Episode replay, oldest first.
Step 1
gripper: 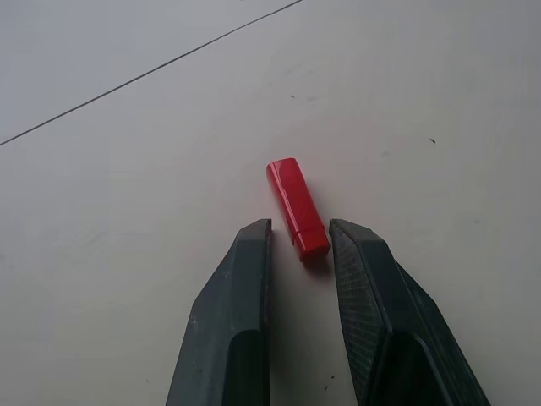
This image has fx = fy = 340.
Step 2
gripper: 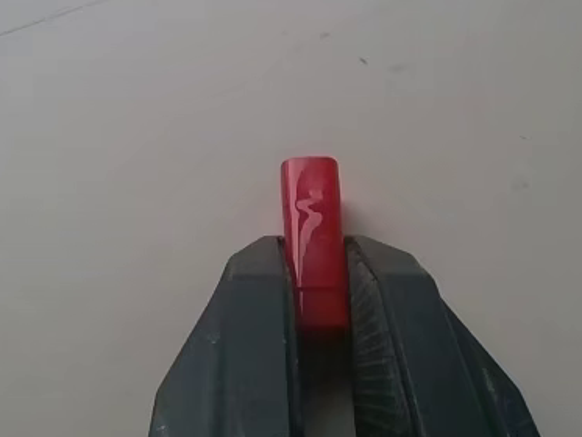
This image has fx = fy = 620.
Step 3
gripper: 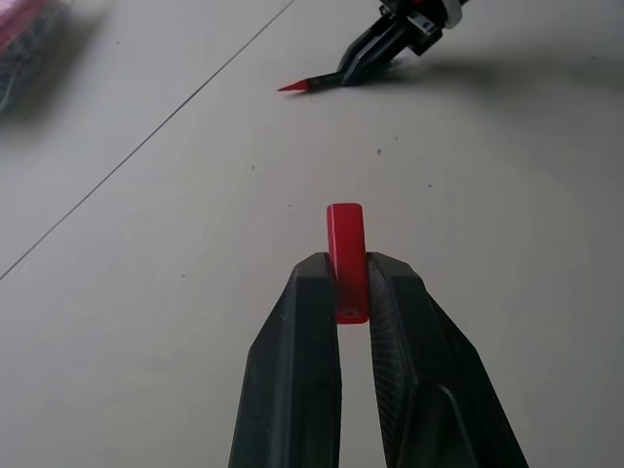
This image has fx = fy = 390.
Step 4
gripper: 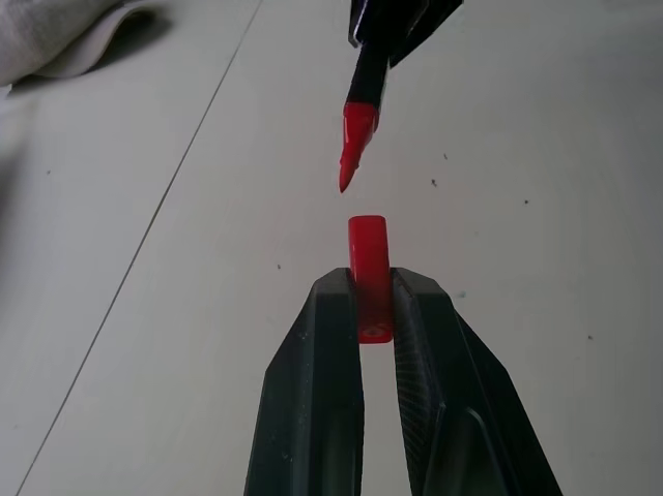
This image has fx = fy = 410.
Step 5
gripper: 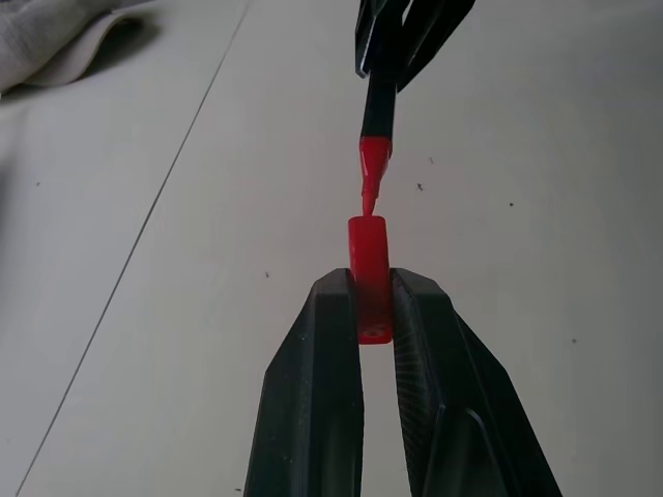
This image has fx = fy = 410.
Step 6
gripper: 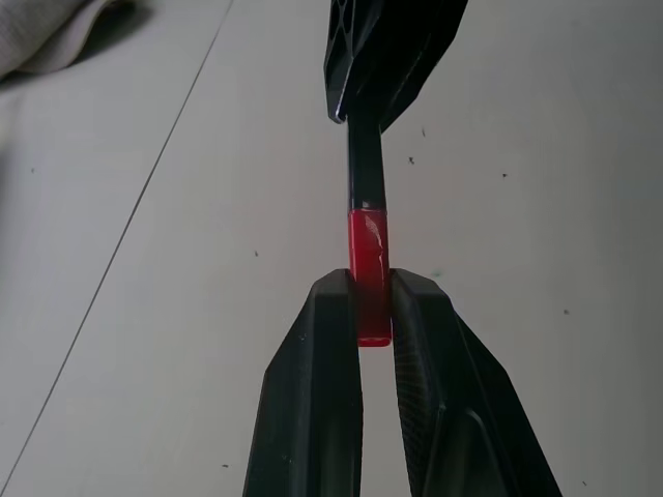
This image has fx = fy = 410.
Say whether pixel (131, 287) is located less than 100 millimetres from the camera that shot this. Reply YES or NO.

NO

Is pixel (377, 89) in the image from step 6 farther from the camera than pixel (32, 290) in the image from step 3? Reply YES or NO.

NO

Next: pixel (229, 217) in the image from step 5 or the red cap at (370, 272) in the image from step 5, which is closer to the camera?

the red cap at (370, 272) in the image from step 5

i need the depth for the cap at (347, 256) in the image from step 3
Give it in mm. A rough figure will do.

roughly 98 millimetres

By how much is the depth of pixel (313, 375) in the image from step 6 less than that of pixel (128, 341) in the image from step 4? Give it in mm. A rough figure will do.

140 millimetres

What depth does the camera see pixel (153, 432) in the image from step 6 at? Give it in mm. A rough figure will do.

roughly 166 millimetres

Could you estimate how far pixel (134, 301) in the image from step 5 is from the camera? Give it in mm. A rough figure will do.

roughly 224 millimetres

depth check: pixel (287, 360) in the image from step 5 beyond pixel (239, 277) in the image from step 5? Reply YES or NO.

NO

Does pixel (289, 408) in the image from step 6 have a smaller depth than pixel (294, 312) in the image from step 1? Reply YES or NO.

YES

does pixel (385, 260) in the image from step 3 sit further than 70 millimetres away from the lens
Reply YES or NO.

YES

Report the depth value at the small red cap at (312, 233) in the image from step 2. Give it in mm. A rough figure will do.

roughly 98 millimetres

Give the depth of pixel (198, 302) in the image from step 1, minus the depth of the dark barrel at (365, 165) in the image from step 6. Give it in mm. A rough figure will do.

-42 millimetres

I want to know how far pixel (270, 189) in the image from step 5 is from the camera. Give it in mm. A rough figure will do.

roughly 253 millimetres

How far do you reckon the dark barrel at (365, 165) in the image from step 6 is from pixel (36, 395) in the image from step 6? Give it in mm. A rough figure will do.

roughly 192 millimetres

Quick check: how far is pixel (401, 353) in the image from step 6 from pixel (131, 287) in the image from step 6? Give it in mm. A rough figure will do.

roughly 181 millimetres

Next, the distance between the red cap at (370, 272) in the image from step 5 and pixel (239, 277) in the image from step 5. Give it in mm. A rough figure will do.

roughly 133 millimetres

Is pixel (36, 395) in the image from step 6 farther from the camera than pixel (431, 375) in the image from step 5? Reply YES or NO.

YES

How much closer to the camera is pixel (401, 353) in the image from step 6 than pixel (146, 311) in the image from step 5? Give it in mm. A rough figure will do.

135 millimetres

